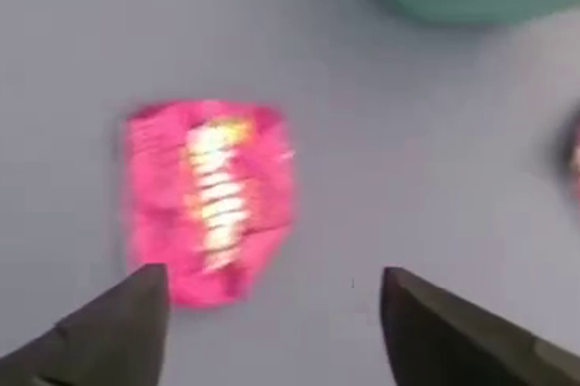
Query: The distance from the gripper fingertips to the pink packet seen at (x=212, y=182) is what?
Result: 96 millimeters.
